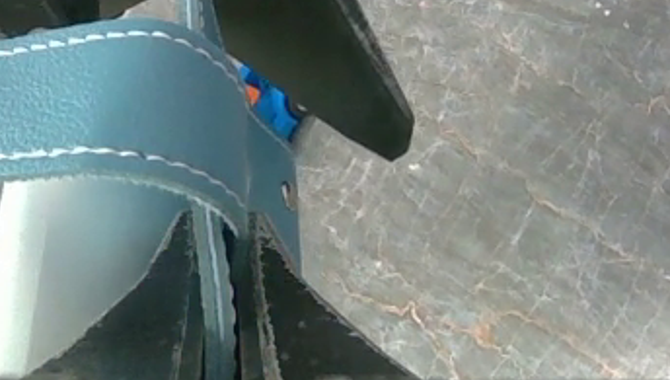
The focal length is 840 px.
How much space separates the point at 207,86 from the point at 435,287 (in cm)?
37.3

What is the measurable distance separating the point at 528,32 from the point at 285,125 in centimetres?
16.7

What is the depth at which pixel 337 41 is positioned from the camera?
0.193 metres

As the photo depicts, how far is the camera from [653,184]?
401mm

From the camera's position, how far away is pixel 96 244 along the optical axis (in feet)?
0.468

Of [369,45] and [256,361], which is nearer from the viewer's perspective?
[256,361]

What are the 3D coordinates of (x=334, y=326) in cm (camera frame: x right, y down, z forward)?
(0.0, 1.5, 9.4)

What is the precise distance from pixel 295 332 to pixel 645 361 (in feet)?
1.071

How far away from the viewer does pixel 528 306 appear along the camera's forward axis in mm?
424

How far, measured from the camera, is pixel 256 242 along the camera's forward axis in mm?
121

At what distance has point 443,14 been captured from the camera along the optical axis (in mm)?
512

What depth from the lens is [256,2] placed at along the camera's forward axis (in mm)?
202

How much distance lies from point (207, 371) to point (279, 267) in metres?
0.026

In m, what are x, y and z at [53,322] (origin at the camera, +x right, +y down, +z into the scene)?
(-0.046, 0.021, 0.133)

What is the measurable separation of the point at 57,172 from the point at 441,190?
15.54 inches

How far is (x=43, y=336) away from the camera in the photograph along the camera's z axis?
0.131m

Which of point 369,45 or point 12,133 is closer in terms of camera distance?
point 12,133

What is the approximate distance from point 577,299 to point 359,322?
0.128m

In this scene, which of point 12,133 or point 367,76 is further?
point 367,76

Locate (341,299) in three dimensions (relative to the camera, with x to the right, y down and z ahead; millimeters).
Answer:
(2, 63, 500)

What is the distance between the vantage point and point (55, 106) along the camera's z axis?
0.094 metres
